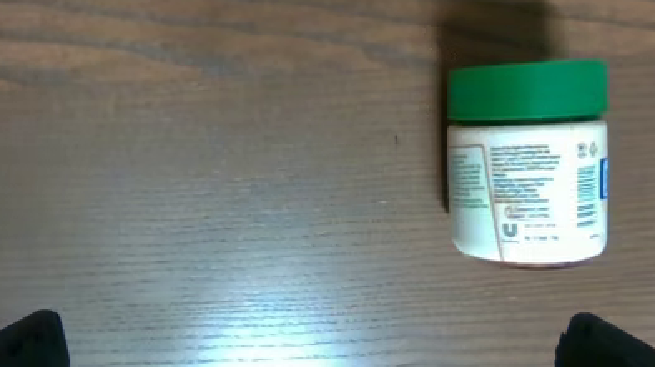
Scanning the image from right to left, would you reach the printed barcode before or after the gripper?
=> Before.
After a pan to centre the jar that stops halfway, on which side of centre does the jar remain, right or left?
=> Right.
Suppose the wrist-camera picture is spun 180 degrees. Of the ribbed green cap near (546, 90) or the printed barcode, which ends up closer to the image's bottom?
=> The ribbed green cap.
